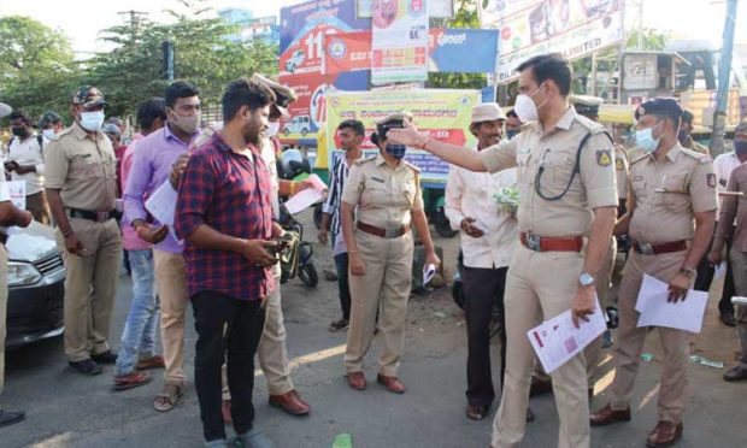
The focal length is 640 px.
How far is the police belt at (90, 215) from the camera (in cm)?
446.5
